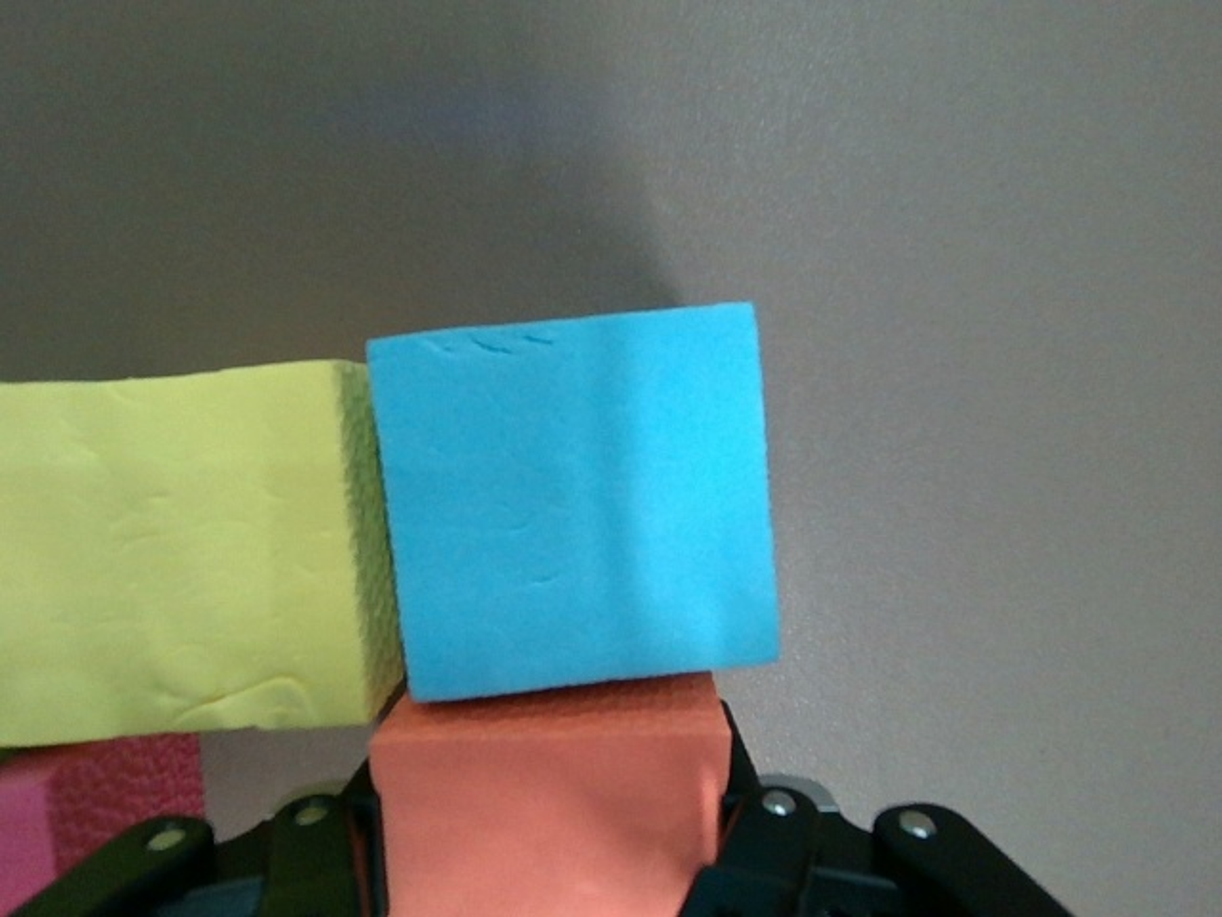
1. If the yellow block at [197, 553] were moved halfway toward the light blue block at [575, 463], would it then be right of the light blue block at [575, 463] in the camera's view?
No
2. After rotating this photo by 360 degrees, is the orange block at [545, 803] to the left or right of the yellow block at [197, 553]?
Right
